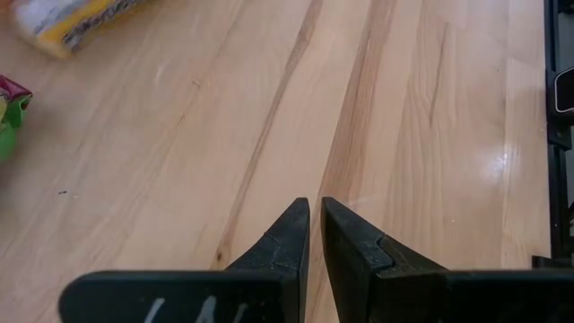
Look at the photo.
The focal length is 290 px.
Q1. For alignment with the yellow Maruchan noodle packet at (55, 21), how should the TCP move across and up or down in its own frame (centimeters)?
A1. Move the gripper 14.3 centimeters to the left and 7.5 centimeters up.

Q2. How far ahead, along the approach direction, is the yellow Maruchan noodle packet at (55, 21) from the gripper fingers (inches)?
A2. 3.3 inches in the pointing direction.

